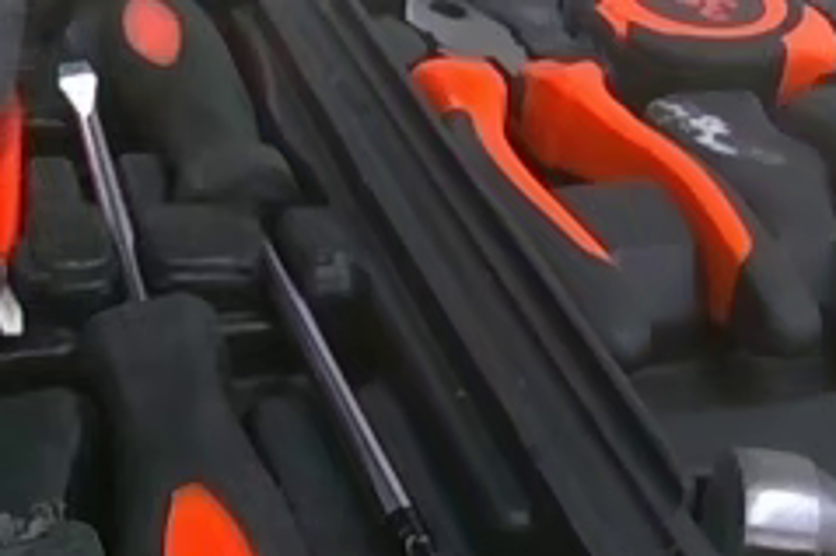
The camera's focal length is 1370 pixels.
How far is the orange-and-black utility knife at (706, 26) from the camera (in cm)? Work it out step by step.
True size ~ 6.4 cm
Opposite edges: (575, 26), (834, 26)
Size in the image = 834 - 575 = 259 px
Depth = focal length * true size / size in the image = 1370 * 6.4 / 259 = 33.9 cm
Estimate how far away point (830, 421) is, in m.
0.23
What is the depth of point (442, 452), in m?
0.21
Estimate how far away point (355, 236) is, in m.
0.24
